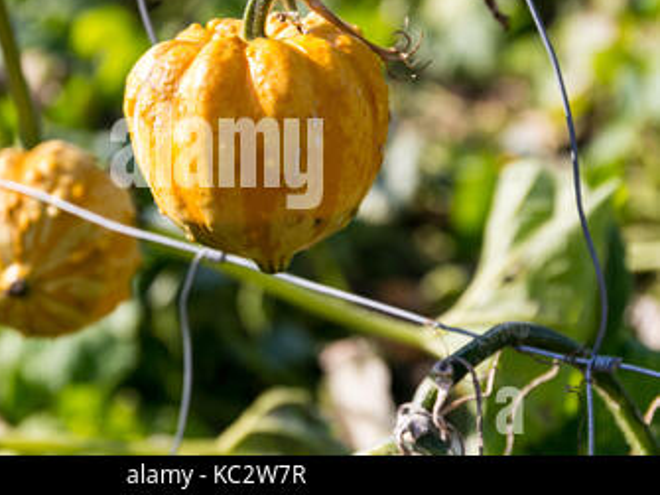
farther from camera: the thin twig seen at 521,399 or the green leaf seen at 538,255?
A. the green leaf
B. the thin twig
A.
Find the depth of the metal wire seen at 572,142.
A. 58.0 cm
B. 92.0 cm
A.
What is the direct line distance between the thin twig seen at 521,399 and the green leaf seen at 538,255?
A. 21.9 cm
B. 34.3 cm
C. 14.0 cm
A.
